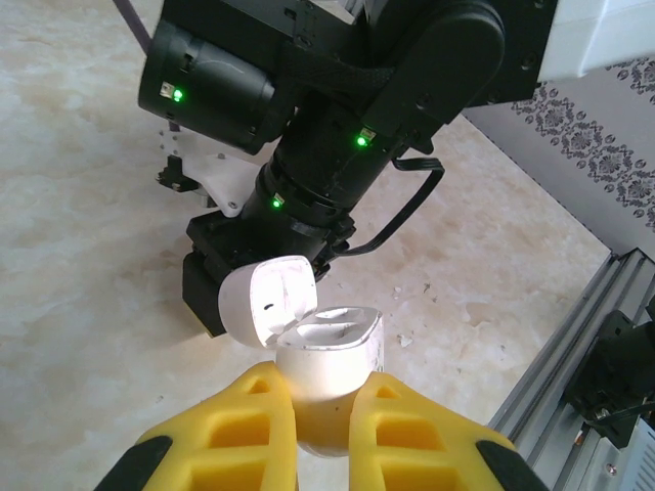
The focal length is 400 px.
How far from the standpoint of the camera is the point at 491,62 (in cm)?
14.0

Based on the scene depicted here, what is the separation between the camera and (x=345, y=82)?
160 mm

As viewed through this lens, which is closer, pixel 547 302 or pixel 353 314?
pixel 353 314

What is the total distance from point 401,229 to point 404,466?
0.43m

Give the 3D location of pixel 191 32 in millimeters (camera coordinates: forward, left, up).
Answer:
(160, 52, 87)

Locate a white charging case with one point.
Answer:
(330, 366)

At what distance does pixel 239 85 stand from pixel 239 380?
13.3cm

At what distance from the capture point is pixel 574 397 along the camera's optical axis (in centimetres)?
40.7

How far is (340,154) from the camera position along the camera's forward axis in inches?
7.61

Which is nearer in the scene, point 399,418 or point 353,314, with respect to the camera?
point 399,418

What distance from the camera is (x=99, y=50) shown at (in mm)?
463

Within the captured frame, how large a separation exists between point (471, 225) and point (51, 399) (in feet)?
1.58

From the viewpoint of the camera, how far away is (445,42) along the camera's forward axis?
13.6 cm

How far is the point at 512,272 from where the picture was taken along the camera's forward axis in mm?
505

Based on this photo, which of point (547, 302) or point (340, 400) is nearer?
point (340, 400)

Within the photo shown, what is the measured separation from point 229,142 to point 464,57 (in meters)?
0.11

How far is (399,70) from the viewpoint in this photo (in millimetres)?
145

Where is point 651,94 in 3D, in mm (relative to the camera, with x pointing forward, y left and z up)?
(595, -494, 230)
